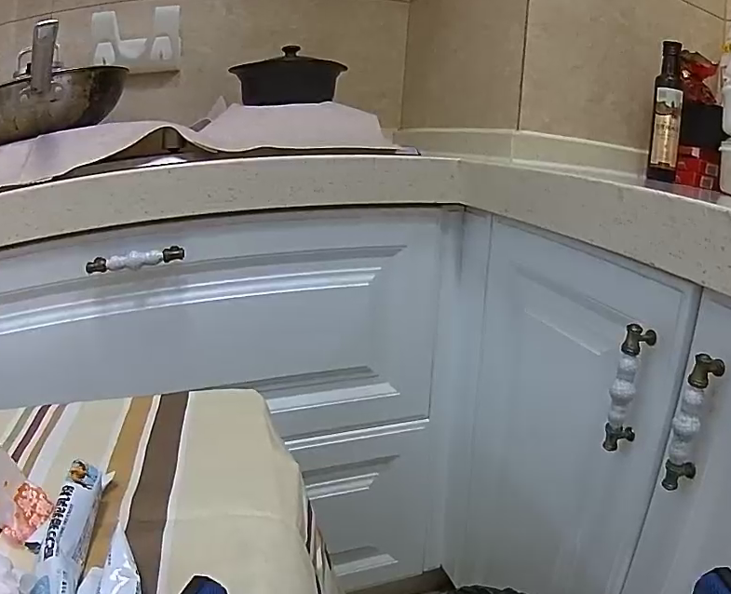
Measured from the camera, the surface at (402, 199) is 0.700 metres away.
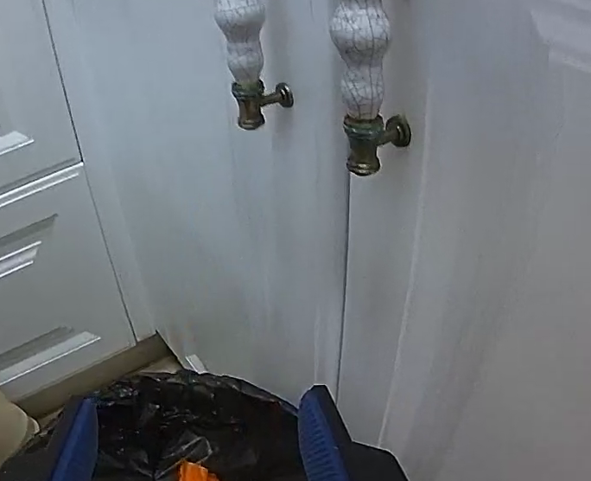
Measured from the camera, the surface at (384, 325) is 0.286 metres away.
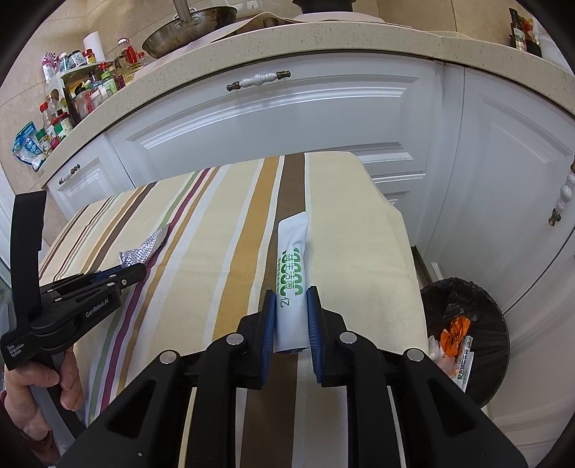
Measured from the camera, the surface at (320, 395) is 0.102 metres away.
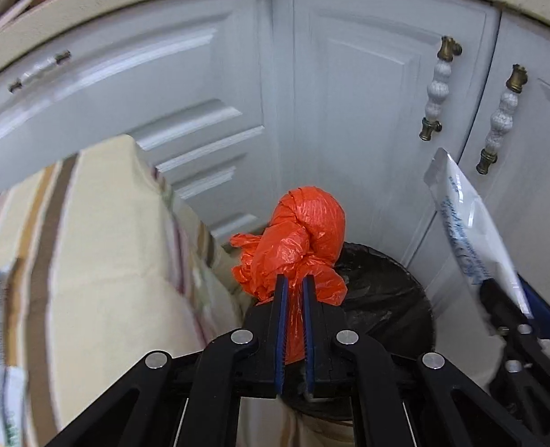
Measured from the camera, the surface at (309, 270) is 0.122 metres away.
